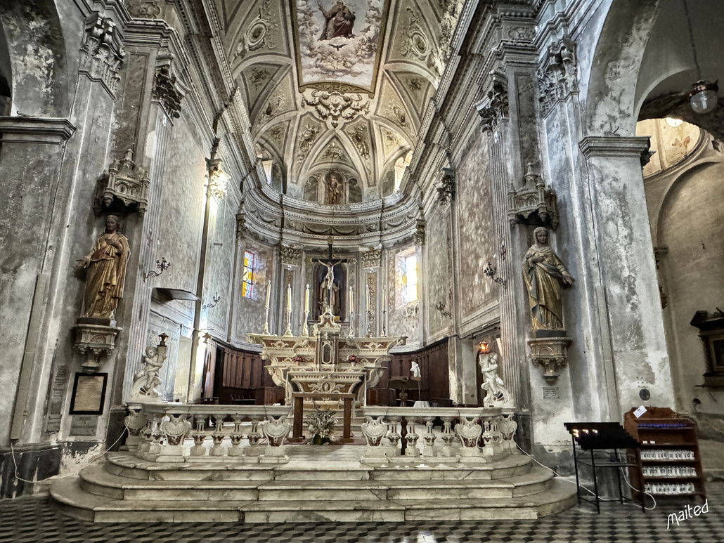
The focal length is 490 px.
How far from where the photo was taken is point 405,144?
22.2 meters

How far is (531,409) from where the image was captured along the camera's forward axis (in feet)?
27.4

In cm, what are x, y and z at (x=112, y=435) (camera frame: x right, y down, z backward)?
(-411, 270, -809)

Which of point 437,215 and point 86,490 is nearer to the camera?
point 86,490

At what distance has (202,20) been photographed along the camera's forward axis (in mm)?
11438

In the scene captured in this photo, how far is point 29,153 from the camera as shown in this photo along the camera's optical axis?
25.5 ft

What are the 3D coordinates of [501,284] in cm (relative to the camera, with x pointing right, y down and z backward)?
(276, 26, -971)

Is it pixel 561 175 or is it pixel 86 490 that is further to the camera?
pixel 561 175

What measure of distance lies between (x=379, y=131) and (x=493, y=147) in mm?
12284

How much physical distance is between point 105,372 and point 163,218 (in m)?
3.63

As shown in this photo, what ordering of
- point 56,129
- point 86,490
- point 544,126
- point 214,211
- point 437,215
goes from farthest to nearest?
point 437,215 > point 214,211 > point 544,126 > point 56,129 > point 86,490

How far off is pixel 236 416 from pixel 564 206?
256 inches

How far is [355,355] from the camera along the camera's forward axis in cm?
1342

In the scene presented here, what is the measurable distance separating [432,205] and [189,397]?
1040 cm

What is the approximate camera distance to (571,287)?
8297 mm

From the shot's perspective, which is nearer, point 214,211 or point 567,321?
point 567,321

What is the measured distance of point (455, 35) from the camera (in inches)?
494

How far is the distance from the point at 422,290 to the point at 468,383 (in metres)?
5.87

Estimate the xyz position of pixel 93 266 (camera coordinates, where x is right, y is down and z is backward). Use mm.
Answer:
(-4349, -80, -7934)

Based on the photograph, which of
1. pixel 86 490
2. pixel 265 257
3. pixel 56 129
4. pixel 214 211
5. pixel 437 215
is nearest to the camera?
pixel 86 490

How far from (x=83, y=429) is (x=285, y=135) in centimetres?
1656

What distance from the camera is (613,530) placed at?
515 centimetres

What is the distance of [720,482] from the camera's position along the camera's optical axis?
736cm
